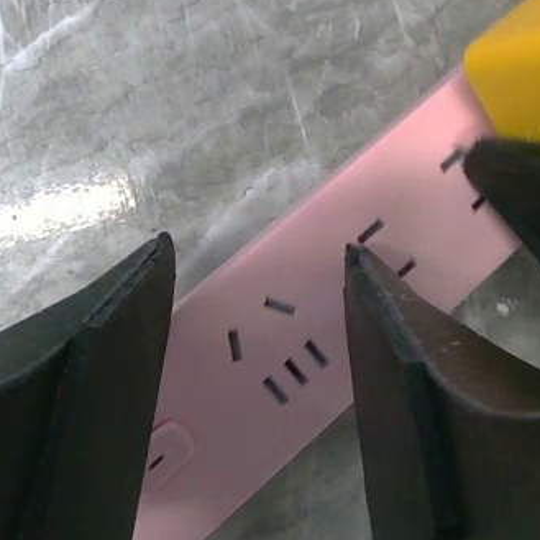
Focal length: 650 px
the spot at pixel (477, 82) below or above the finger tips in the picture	above
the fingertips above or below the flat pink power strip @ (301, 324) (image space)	above
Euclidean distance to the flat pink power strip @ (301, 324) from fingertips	0.8 inches
